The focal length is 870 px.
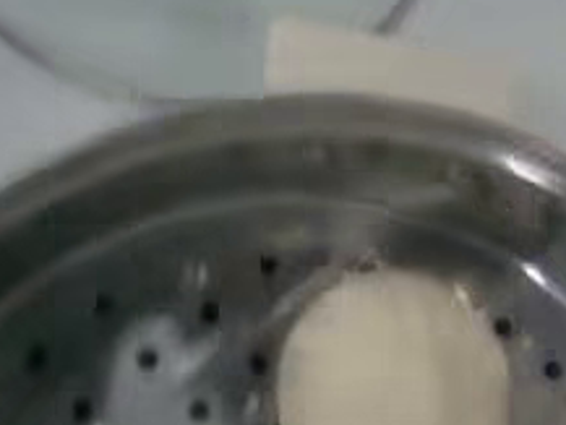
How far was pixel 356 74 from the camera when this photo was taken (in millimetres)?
257

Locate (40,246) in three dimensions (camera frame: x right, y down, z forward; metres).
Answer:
(-0.068, 0.010, 0.257)

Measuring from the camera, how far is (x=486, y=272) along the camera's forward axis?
29.8 cm

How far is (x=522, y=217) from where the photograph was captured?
0.873 feet

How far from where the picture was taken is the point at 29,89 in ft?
1.50

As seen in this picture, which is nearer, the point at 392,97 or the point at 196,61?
the point at 392,97

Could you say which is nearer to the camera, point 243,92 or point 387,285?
point 387,285

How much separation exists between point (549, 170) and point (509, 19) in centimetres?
27.5

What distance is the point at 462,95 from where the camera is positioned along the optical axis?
258 mm

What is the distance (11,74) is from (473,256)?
0.880 ft

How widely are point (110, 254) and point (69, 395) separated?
1.80 inches

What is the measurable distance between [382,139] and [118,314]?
10.2 cm

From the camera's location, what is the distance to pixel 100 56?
46.4 cm

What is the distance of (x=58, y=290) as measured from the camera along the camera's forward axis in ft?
0.91

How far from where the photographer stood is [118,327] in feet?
0.91

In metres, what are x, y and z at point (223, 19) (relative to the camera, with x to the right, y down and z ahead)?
(-0.029, -0.100, 0.477)

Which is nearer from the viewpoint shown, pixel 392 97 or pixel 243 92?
pixel 392 97
